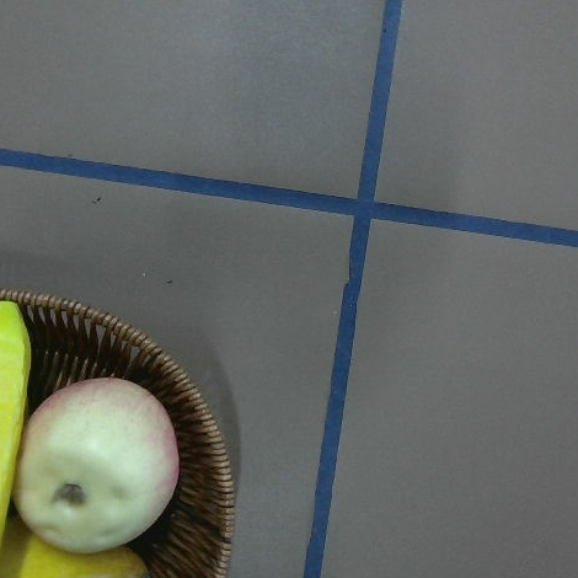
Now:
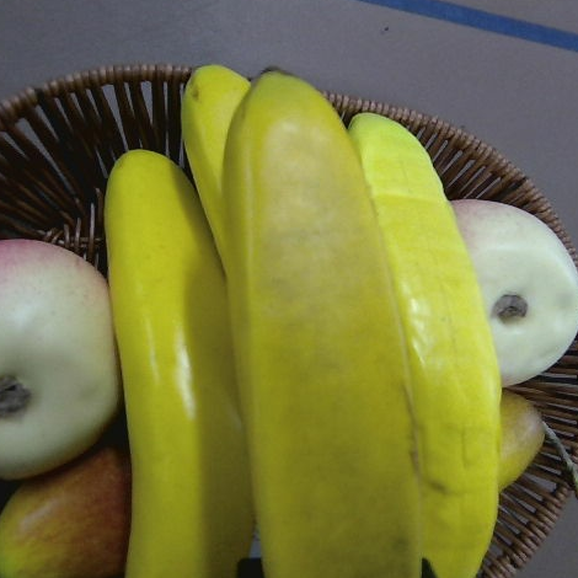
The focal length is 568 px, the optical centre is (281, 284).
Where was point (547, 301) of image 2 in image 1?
[101, 492]
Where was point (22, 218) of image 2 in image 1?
out of view
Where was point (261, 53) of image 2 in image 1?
out of view
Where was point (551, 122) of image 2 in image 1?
[263, 276]
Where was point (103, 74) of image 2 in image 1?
out of view
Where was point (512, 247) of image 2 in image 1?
[70, 444]
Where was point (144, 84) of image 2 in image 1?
out of view
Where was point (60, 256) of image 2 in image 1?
out of view
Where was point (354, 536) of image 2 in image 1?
out of view
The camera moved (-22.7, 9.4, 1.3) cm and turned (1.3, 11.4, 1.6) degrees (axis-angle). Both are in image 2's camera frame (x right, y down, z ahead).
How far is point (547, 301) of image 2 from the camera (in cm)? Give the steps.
Match in image 1: (101, 492)
Lens distortion: small
Corrected for the turn = (101, 492) rotated by (-1.3, -11.4, -1.6) degrees = (-29, 533)
Disparity in x = -29 − 547 = -576 px
Pixels from centre = -29 − 281 = -310 px
Depth = (focal length × move right − pixels from centre × move ahead) ÷ disparity = (568 × (-22.7) − (-310) × 1.3) ÷ (-576) = (-12893.6 − (-403)) ÷ (-576) = -12490.6 ÷ (-576) = 21.7 cm
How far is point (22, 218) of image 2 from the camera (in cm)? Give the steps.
Match in image 1: out of view, so can't triangulate
Depth by eye ≈ 23.7 cm
